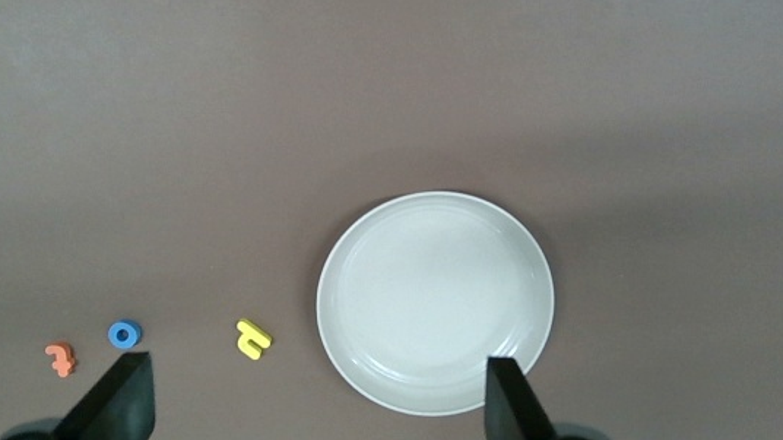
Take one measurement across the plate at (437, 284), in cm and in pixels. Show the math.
Real size ≈ 19.8 cm
Opposite edges: (341, 371), (527, 231)
Size in the image = √((527 − 341)² + (371 − 231)²) = 233 px
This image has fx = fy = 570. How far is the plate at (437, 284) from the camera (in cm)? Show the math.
Depth = focal length × real size ÷ size in the image = 570 × 19.8 ÷ 233 = 48.4 cm
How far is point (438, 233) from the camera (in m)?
0.480
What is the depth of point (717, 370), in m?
0.502
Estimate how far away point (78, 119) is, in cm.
46.8
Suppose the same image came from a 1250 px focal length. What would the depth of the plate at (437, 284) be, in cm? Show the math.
Depth = focal length × real size ÷ size in the image = 1250 × 19.8 ÷ 233 = 106.2 cm
